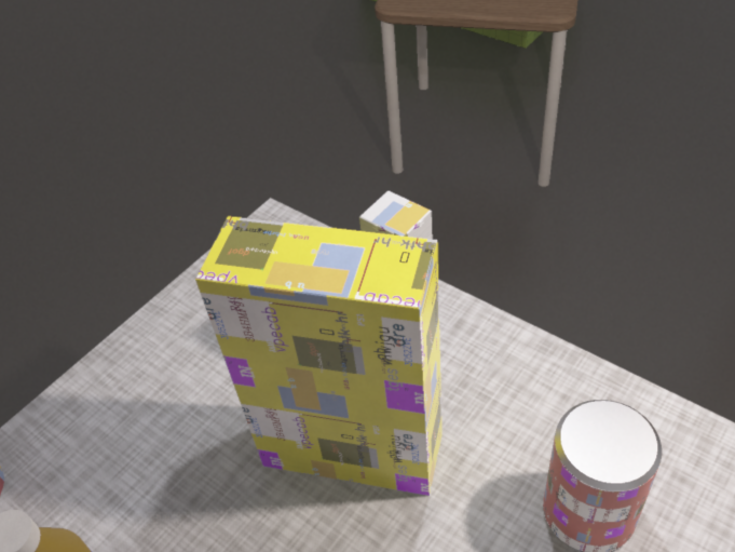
(1) Which one is closer up, the spot at pixel (499, 206) or the can at (600, 474)?
Solution: the can at (600, 474)
(2) Tell me how far into the scene the spot at pixel (431, 335) sits, measured from the camera. I need it in millimetres.
Solution: about 541 mm
(3) Depth reading at the box at (331, 348)? I need it in millimetres.
Solution: about 528 mm
(4) the depth at the spot at pixel (357, 303)? I need it in millimetres.
Solution: about 486 mm
